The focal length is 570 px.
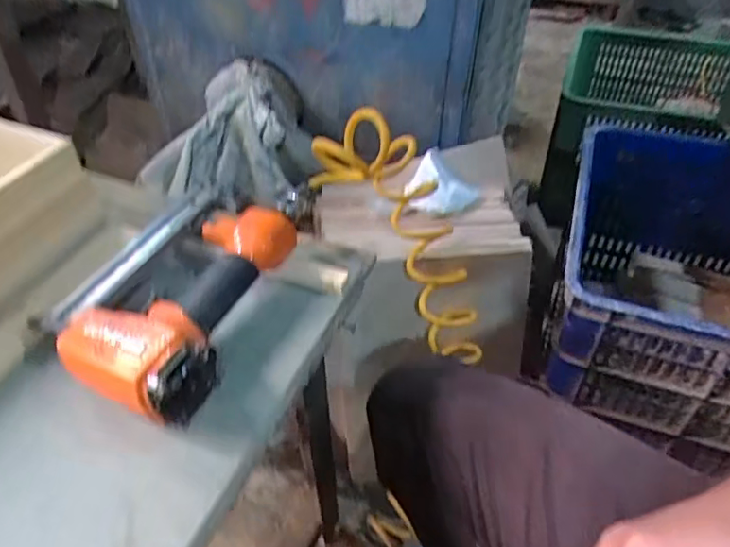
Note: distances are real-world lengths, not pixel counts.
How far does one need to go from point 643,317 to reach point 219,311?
1.470 ft

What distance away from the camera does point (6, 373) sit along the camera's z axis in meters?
0.448

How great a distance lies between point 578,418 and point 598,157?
1.772 ft

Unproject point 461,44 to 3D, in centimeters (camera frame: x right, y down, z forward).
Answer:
(11.8, -28.0, 69.6)

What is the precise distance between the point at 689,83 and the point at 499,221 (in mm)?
896

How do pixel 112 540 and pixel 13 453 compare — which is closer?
pixel 112 540

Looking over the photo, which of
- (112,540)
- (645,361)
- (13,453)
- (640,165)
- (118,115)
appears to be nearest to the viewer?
(112,540)

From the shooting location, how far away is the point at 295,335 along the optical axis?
0.472 m

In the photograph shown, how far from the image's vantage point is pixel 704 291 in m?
0.962

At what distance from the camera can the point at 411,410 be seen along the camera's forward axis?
54.6 centimetres

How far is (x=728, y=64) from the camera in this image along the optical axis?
122.7cm

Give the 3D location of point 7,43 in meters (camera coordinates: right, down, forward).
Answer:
(-0.675, -0.433, 1.063)

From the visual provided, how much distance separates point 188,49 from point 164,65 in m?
0.080

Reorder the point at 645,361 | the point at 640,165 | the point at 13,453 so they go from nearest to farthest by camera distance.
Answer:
the point at 13,453, the point at 645,361, the point at 640,165

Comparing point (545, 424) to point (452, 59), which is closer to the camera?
point (545, 424)

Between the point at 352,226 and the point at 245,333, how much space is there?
0.935ft

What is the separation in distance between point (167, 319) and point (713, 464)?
72.1 centimetres

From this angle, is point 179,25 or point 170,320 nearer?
point 170,320

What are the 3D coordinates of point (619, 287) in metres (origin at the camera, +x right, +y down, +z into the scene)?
(0.445, 0.025, 0.995)

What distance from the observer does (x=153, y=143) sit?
124.0 centimetres

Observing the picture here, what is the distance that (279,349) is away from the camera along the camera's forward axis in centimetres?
46.2

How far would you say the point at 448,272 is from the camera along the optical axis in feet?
2.189

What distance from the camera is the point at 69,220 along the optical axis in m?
0.553
